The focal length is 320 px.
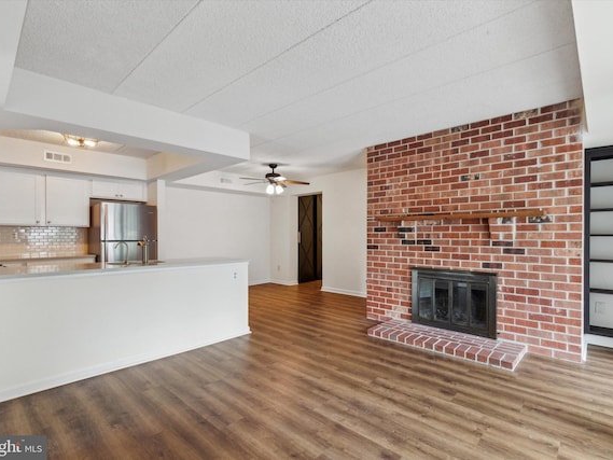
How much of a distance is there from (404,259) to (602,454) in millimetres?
2559

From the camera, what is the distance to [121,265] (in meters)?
3.34

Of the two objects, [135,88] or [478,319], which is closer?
[135,88]

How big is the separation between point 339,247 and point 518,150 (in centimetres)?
377

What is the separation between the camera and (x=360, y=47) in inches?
81.2

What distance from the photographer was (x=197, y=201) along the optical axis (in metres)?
6.61

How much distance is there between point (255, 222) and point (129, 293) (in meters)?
4.72

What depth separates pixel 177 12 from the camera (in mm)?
1773

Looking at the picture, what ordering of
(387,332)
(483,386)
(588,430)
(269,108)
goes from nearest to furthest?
1. (588,430)
2. (483,386)
3. (269,108)
4. (387,332)

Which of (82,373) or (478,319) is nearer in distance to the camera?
(82,373)

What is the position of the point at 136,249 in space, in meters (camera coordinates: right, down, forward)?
(-2.67, 0.30, 5.06)

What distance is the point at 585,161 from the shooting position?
10.6ft

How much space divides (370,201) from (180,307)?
9.17 ft

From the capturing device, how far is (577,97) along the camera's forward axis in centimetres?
275

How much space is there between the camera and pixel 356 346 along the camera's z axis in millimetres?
3396

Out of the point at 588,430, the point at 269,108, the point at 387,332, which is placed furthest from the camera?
the point at 387,332

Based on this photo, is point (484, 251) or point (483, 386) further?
point (484, 251)

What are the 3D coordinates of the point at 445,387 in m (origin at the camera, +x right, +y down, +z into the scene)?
(1.11, 1.25, 2.48)

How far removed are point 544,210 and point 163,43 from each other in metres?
3.52

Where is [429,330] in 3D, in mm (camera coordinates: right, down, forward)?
(1461, 1186, 3685)

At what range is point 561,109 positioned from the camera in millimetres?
2905

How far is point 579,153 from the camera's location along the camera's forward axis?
2839 mm

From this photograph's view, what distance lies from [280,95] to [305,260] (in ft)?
18.2
